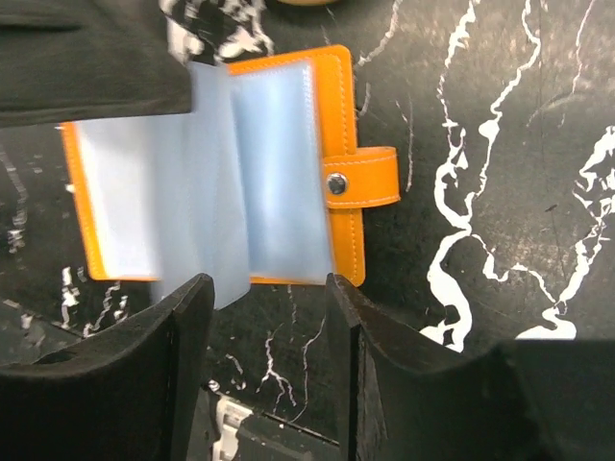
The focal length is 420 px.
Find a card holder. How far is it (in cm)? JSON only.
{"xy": [207, 197], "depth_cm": 19.3}
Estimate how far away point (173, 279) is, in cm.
21.4
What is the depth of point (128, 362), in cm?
7.0
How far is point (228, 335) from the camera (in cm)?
23.2
